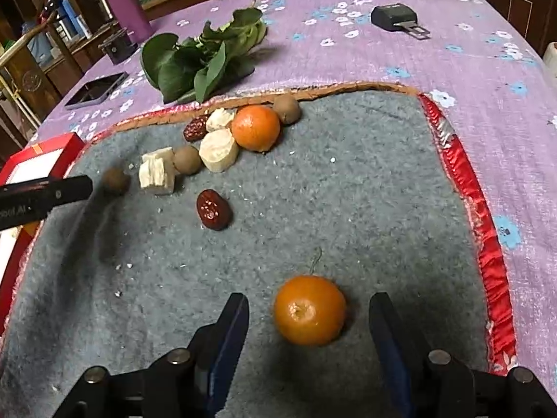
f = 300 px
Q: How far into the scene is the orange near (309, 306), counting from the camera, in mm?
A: ~123 mm
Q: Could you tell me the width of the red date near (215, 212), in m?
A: ~0.020 m
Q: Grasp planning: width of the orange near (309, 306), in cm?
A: ~3.2 cm
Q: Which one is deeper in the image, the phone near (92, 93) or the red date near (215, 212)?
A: the phone
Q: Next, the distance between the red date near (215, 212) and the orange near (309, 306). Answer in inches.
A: ~3.5 in
